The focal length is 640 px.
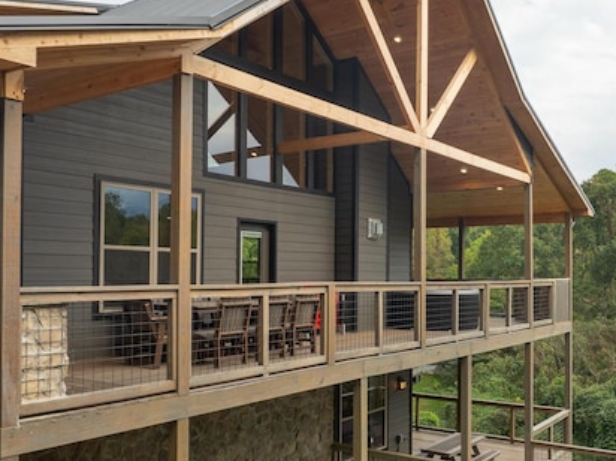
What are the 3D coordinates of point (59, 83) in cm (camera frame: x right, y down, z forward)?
(-231, -137, 635)

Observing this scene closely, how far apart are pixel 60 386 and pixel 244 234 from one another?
548cm

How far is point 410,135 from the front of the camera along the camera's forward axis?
8867 mm

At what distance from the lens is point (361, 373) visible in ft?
25.4

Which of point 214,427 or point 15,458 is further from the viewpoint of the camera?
point 214,427

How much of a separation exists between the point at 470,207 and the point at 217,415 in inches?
343

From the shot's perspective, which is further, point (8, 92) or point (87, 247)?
point (87, 247)

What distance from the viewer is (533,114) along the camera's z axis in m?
11.7

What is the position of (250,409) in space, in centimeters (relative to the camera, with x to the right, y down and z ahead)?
(-88, 278, 993)

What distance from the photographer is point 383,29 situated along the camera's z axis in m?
10.9

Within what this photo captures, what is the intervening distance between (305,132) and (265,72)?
1.31 metres

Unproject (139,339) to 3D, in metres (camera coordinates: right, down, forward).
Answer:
(-1.91, 1.25, 7.49)

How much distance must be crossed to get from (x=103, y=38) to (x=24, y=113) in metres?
2.98

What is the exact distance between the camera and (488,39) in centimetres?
1076

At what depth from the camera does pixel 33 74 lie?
5.85 meters

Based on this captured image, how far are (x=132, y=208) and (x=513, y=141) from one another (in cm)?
710

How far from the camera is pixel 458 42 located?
432 inches

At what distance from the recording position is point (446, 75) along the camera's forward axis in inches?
465

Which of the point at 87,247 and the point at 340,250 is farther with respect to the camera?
the point at 340,250

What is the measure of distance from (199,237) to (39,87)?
11.1 ft

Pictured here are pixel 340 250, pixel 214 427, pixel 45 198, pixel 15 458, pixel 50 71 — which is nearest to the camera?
pixel 15 458

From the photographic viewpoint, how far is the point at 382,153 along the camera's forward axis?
12.6 m

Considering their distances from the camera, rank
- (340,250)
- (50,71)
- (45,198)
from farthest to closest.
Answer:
(340,250), (45,198), (50,71)
